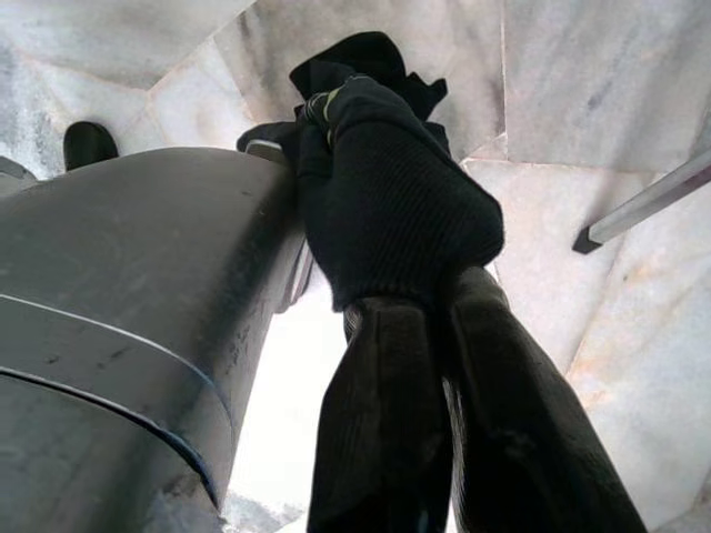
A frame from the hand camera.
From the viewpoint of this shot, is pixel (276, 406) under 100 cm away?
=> Yes
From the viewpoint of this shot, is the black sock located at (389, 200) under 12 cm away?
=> Yes
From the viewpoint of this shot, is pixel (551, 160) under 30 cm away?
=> No
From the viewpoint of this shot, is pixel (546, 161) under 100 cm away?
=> Yes
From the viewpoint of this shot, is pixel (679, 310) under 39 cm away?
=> No
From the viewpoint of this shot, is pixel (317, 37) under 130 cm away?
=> Yes
